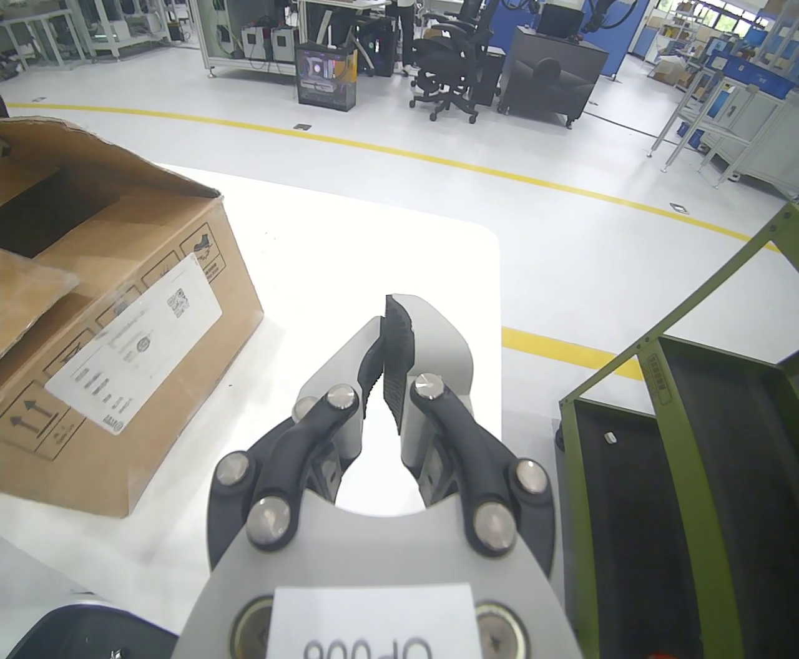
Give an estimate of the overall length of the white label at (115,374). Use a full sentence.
At full length, the white label at (115,374) measures close to 13.1 cm.
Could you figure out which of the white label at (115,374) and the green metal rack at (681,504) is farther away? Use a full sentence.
Comparing the white label at (115,374) with the green metal rack at (681,504), the object at greater depth is the green metal rack.
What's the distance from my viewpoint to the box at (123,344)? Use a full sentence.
In this image, the depth of the box at (123,344) is roughly 20.7 cm.
